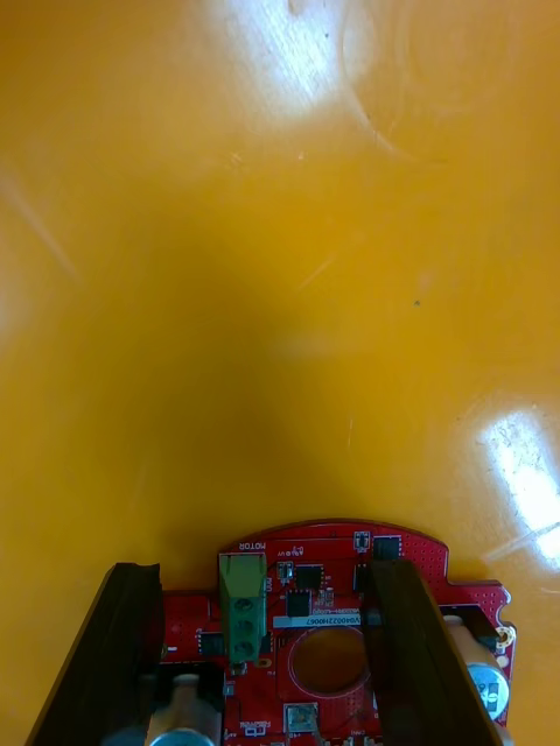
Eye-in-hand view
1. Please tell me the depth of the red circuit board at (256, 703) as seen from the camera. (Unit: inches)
Approximately 4.4 in
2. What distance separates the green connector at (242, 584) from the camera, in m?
Approximately 0.099 m
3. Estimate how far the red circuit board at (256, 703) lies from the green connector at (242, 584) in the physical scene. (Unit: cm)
Approximately 3.8 cm
